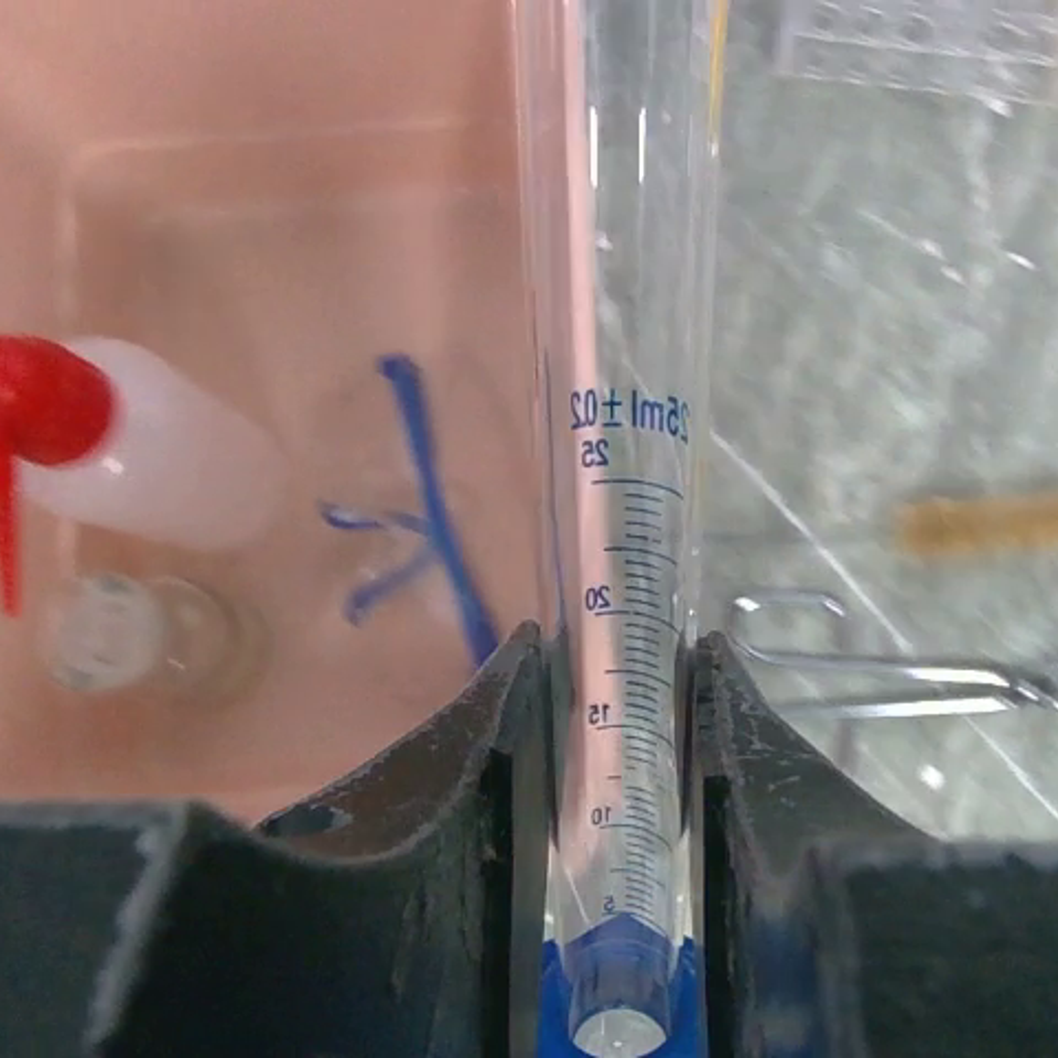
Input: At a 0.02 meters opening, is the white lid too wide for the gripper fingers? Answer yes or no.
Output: Yes
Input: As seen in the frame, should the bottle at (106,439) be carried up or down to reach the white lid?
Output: Down
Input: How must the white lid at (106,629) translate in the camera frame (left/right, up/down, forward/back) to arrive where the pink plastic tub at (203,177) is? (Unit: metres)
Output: 0.001 meters to the right / 0.165 meters up / 0.059 meters forward
